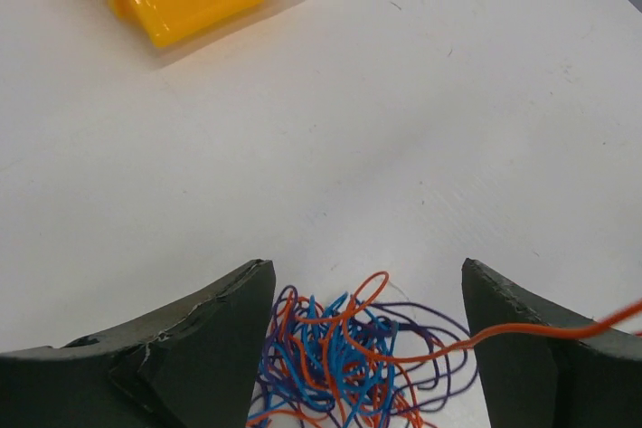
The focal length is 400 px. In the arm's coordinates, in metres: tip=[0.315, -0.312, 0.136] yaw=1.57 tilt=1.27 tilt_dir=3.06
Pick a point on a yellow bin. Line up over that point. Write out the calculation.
Yellow bin: at (172, 18)
Going straight down, the gripper lands at: (317, 315)
Error right in the image ≈ -0.115 m
Error up in the image ≈ 0.191 m
Image right, in the arm's axes = (cos(yaw), sin(yaw)) = (cos(1.57), sin(1.57)) = (0.001, 1.000)
Image up, in the arm's axes = (-sin(yaw), cos(yaw)) = (-1.000, 0.001)
Move = error right × image right + error up × image up = -0.115 × (0.001, 1.000) + 0.191 × (-1.000, 0.001) = (-0.191, -0.115) m
Target = tip + move = (0.315, -0.312) + (-0.191, -0.115) = (0.124, -0.427) m
Distance to move = √((-0.191)² + (-0.115)²) = 0.223 m
Lined up before the move (within 0.02 m)? 0.223 ≥ 0.02, so no
